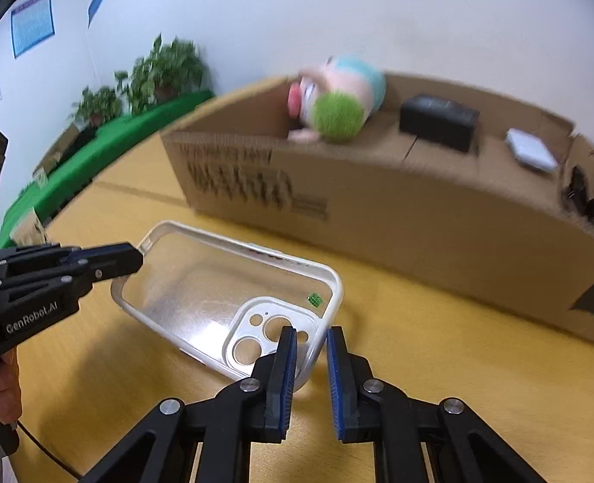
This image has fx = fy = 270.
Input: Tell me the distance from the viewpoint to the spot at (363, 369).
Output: 0.084 m
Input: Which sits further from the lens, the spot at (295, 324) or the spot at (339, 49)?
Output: The spot at (339, 49)
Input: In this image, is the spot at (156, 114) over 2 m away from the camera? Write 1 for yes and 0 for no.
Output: 0
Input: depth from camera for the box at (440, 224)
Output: 0.120 m
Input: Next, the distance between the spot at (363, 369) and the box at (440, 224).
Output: 0.082 m
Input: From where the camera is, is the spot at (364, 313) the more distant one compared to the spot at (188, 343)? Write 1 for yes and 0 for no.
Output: 1
